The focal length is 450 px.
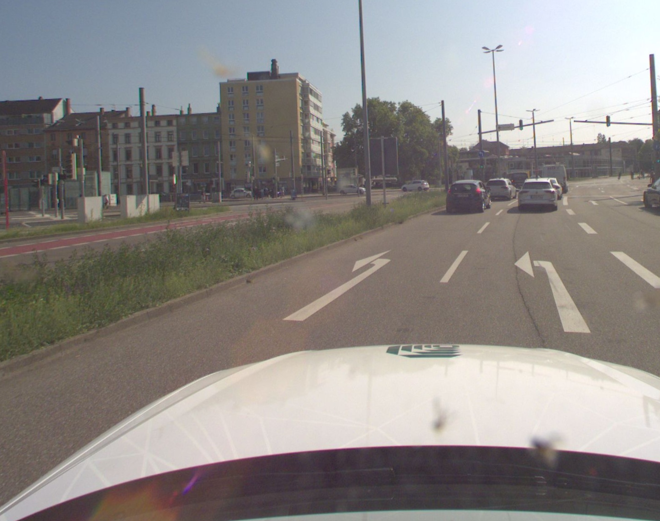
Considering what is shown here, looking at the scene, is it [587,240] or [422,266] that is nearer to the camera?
[422,266]

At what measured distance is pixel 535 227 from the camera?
12398 mm

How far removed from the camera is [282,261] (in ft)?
27.8

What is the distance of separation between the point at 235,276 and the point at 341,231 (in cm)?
445

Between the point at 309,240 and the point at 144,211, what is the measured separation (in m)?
16.3

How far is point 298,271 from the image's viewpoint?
8.07 metres

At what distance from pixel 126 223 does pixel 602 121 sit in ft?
108

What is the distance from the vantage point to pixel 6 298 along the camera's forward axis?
5.51 m

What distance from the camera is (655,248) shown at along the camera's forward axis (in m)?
8.17

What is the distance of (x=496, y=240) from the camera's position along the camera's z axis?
34.3 ft

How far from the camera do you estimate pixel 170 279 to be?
652 centimetres

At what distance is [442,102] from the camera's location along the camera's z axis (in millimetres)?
29901

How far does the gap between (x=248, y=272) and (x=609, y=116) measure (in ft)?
112

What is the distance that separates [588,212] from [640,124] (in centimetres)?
2068

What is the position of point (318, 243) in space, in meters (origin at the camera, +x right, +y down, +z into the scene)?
(-0.17, -0.37, 10.18)

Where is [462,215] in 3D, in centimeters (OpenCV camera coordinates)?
(538, -172, 1737)

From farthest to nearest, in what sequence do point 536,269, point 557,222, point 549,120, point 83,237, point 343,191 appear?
point 343,191 → point 549,120 → point 83,237 → point 557,222 → point 536,269

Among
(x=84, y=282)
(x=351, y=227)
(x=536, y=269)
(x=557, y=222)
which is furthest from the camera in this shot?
(x=557, y=222)

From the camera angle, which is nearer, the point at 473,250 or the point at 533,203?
the point at 473,250

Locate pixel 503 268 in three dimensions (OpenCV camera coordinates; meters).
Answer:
(2.92, 0.17, 7.21)

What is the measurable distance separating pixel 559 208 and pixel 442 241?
1140 centimetres

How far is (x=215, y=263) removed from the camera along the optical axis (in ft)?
24.8
